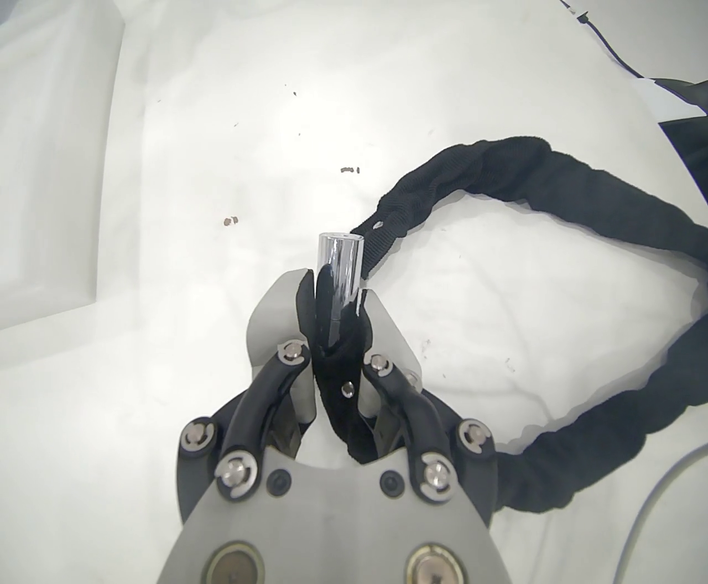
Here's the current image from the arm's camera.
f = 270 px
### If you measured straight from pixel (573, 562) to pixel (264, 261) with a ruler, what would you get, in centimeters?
~22 centimeters

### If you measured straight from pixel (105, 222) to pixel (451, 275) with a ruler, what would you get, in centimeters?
~23 centimeters

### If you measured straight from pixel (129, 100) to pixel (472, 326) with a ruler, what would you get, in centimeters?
~31 centimeters

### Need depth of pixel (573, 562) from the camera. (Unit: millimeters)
~105 millimeters

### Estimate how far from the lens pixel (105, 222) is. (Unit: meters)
~0.18 meters

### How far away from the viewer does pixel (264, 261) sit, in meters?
~0.16 meters

